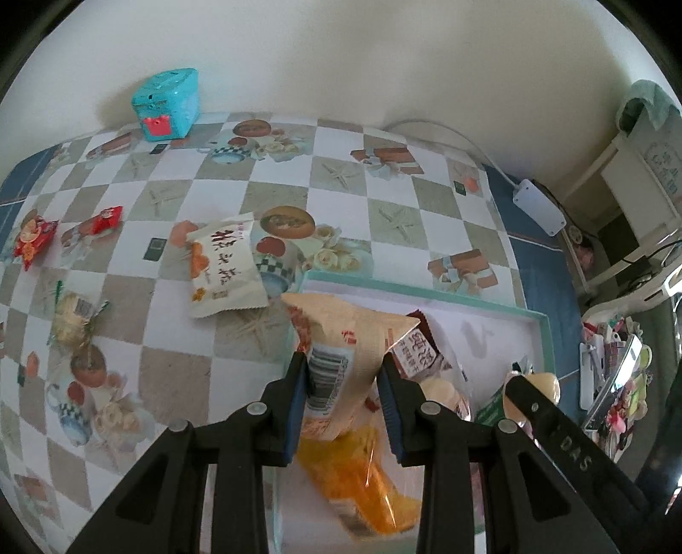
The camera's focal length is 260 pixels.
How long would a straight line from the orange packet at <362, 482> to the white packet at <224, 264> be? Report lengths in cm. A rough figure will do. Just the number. 19
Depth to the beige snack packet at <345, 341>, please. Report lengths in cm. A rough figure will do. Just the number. 10
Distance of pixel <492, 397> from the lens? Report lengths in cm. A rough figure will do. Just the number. 20
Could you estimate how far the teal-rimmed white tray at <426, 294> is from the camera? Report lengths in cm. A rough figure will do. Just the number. 23
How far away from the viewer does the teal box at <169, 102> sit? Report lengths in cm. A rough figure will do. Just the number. 20
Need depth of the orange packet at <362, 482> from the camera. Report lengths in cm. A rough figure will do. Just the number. 13
